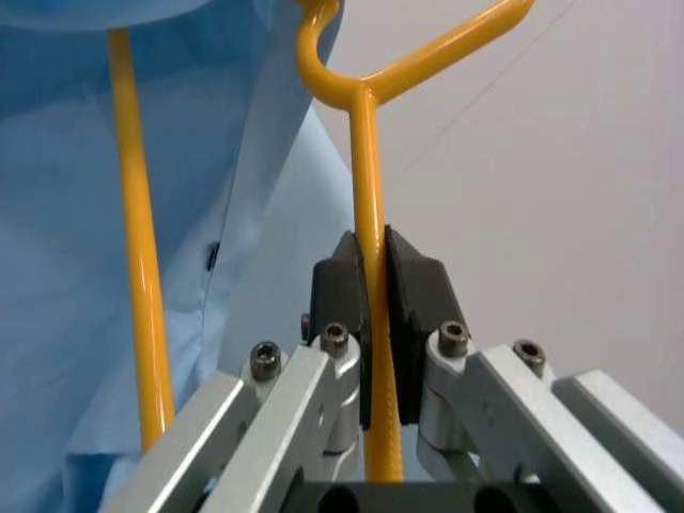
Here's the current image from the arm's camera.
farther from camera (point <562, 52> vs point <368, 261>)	point <562, 52>
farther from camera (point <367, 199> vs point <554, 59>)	point <554, 59>
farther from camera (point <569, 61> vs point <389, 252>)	point <569, 61>
